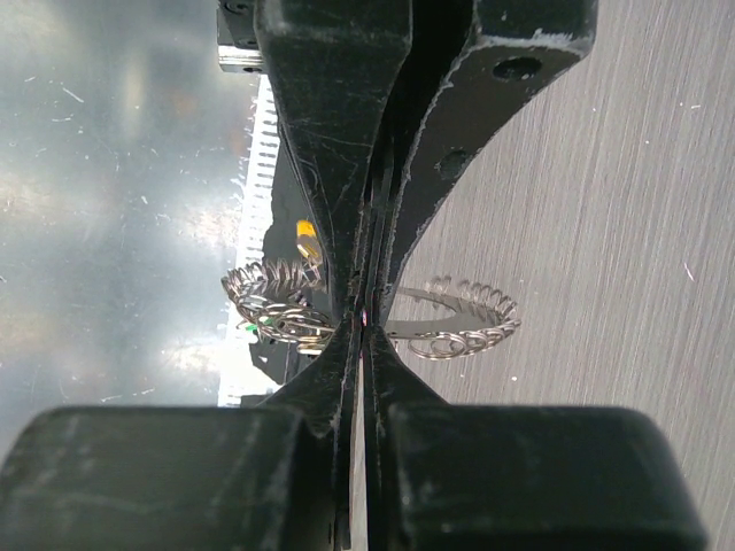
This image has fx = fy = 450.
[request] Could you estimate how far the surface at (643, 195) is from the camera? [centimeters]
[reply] 50.8 centimeters
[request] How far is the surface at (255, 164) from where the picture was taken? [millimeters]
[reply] 468 millimeters
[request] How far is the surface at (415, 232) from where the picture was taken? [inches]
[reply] 5.0 inches
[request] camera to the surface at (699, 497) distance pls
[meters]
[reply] 0.558 meters
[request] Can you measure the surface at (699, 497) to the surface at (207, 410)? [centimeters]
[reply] 72.7 centimeters
